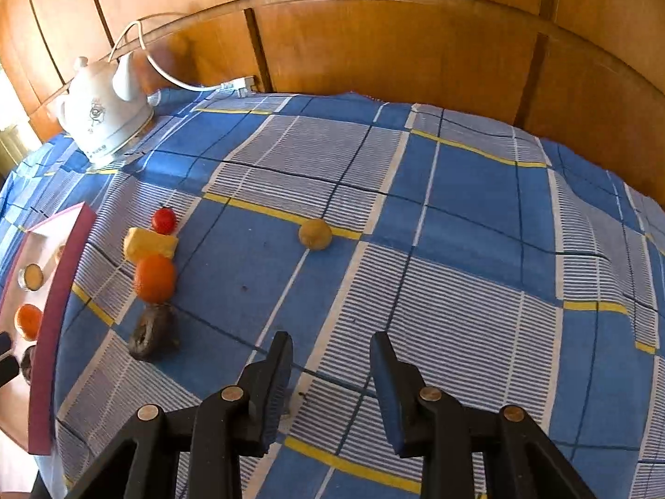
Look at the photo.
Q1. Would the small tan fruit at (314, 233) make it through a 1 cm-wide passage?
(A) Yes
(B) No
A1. (B) No

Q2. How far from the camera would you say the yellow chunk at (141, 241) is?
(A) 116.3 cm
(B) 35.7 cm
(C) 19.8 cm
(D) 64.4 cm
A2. (C) 19.8 cm

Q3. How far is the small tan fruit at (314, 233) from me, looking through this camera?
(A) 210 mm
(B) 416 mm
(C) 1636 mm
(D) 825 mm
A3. (A) 210 mm

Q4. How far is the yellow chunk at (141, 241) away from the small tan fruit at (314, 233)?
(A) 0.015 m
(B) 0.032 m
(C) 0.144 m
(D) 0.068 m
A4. (C) 0.144 m

